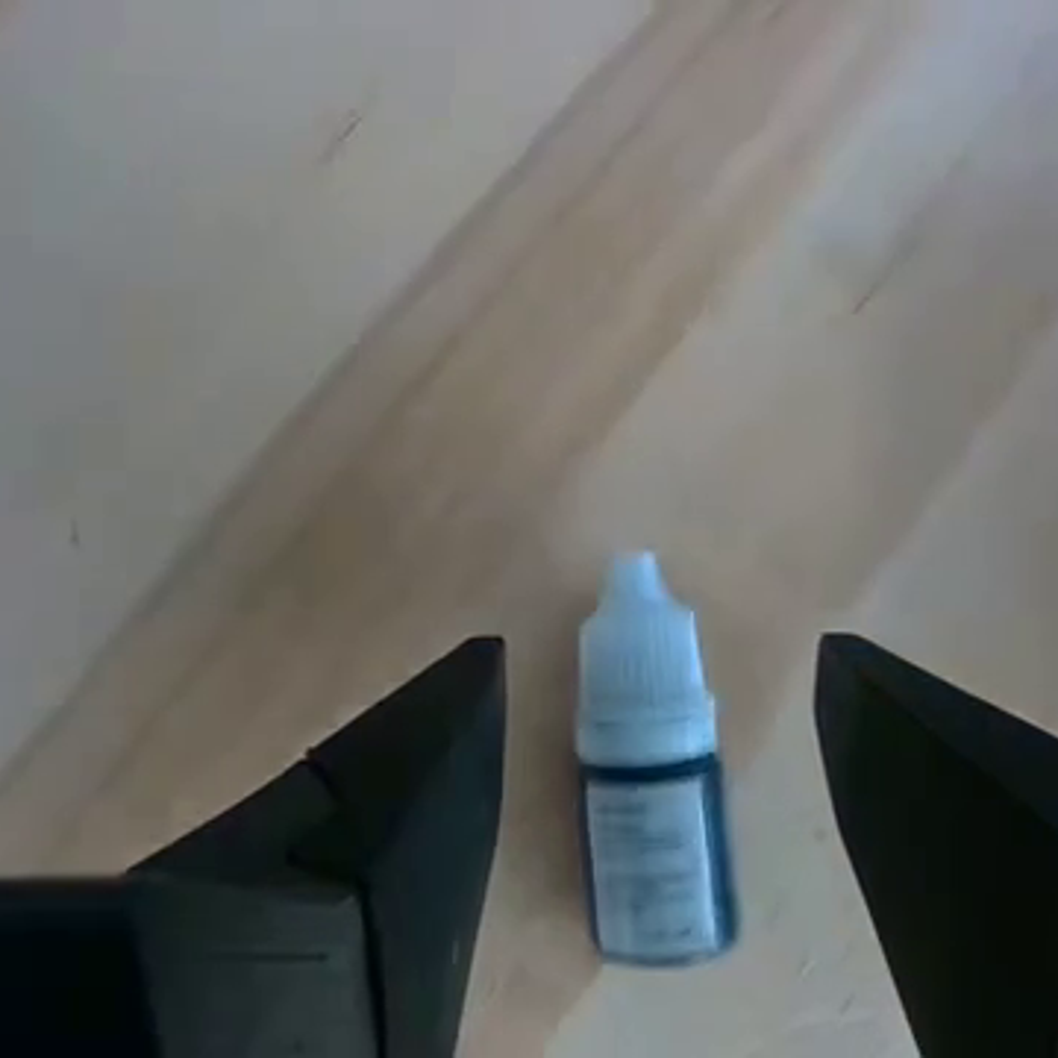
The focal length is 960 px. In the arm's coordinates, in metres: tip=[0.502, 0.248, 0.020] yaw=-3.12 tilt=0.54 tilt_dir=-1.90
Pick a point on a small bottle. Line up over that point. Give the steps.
Small bottle: pixel (650, 792)
Going straight down, the gripper lands at: (675, 685)
Error right in the image ~ -0.003 m
Error up in the image ~ -0.012 m
Image right, in the arm's axes = (cos(yaw), sin(yaw)) = (cos(-3.12), sin(-3.12)) = (-1.000, -0.022)
Image up, in the arm's axes = (-sin(yaw), cos(yaw)) = (0.022, -1.000)
Move = error right * image right + error up * image up = -0.003 * (-1.000, -0.022) + (-0.012) * (0.022, -1.000) = (0.003, 0.012) m
Goal = tip + move = (0.502, 0.248) + (0.003, 0.012) = (0.505, 0.260) m
Distance to move = sqrt(0.003**2 + 0.012**2) = 0.012 m
Lined up before moving (within 0.02 m)? 0.012 < 0.02, so yes
